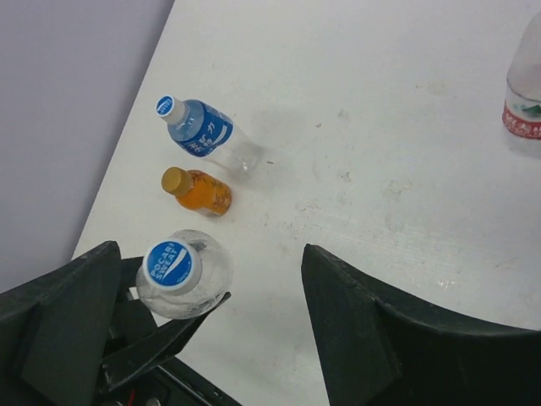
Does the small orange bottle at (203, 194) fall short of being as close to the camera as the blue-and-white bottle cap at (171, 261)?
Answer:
yes
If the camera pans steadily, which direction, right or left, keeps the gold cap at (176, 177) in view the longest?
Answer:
left
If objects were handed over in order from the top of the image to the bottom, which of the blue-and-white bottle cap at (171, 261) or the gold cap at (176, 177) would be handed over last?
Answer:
the blue-and-white bottle cap
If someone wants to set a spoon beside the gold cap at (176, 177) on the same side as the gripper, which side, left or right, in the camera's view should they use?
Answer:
right
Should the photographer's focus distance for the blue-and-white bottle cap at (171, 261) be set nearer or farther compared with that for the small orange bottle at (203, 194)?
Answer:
nearer
